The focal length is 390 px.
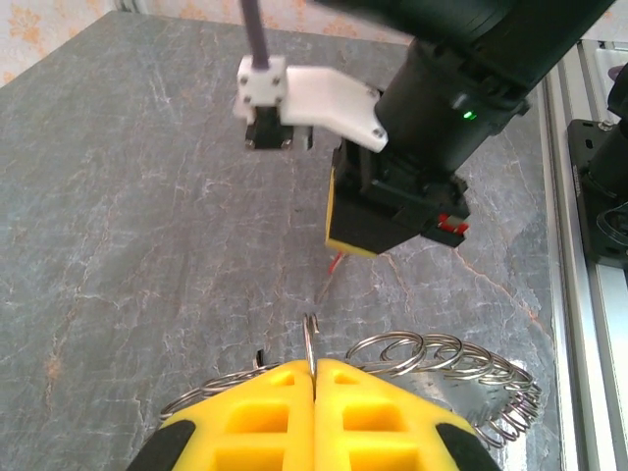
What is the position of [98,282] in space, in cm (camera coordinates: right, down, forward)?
(-18.4, 4.0, 33.5)

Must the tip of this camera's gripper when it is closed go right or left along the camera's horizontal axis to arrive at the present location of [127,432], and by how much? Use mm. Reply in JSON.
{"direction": "left", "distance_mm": 126}

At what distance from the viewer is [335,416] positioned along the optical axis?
0.217 feet

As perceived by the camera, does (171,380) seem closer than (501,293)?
Yes

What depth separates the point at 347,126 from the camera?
18.6 centimetres

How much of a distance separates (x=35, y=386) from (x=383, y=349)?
0.852ft

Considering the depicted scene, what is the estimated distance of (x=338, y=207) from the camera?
218mm

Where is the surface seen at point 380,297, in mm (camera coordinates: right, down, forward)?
(59, 51, 318)

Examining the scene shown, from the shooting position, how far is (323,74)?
203 mm

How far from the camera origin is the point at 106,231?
370 millimetres

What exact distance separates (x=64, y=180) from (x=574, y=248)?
514 mm

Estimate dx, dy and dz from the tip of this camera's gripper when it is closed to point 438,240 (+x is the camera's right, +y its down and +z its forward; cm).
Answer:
(6.7, -3.2, 11.1)

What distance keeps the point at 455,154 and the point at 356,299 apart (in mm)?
162

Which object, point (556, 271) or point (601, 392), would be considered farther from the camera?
point (556, 271)

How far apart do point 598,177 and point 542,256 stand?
0.105m

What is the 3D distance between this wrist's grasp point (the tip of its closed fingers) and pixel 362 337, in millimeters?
213

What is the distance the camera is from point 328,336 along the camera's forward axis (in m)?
0.299

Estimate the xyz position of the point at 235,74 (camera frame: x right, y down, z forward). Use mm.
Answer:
(-102, -227, 536)

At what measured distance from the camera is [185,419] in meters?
0.065

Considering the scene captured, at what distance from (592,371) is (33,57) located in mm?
790

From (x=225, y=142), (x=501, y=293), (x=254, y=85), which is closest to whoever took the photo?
(x=254, y=85)

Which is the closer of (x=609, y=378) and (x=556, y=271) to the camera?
(x=609, y=378)

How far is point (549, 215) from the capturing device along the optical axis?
36.5 cm

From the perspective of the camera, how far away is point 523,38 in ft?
0.483

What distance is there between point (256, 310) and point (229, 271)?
0.047 meters

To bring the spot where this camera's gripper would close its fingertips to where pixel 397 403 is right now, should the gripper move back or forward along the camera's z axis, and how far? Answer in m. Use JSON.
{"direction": "back", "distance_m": 0.023}

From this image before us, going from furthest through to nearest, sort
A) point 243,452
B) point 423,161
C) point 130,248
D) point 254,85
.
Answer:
point 130,248
point 423,161
point 254,85
point 243,452
